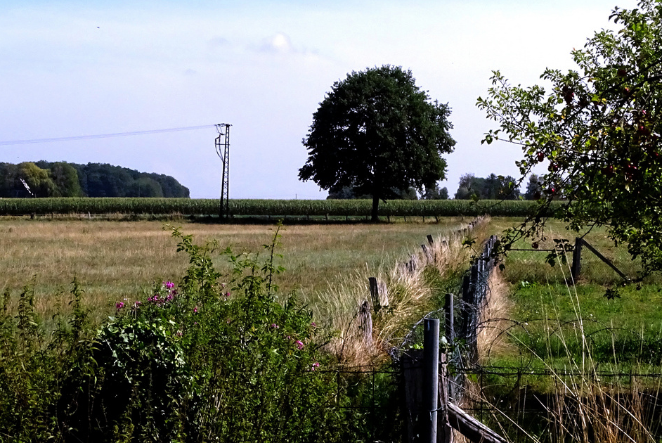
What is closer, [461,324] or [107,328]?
[107,328]

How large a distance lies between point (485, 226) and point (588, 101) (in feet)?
132

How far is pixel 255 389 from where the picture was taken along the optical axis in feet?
15.7

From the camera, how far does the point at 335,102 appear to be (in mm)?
75147

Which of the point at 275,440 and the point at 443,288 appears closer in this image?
the point at 275,440

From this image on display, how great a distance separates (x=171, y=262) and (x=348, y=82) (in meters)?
49.7

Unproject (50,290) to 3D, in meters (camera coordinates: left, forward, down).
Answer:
(6.40, 20.03, 1.58)

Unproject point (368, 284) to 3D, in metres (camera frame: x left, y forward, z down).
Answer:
(-0.48, 11.34, 0.80)

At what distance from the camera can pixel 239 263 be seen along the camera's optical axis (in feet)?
21.8

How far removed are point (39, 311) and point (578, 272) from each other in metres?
12.2

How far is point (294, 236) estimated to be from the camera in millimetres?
49137

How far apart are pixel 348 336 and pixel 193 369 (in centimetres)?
338

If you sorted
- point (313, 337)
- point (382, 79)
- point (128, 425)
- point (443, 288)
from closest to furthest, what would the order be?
point (128, 425) < point (313, 337) < point (443, 288) < point (382, 79)

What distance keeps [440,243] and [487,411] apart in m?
17.8

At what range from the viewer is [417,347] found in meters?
5.45

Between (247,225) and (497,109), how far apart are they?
56.2 metres

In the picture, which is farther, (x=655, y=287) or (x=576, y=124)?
(x=655, y=287)

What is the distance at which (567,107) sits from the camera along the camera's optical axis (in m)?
5.81

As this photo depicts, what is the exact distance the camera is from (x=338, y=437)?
4614mm

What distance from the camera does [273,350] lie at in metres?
5.09

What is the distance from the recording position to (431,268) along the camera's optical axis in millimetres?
18332

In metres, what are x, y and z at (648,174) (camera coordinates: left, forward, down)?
(-2.19, 6.25, -0.33)

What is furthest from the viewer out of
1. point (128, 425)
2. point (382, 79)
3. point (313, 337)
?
point (382, 79)
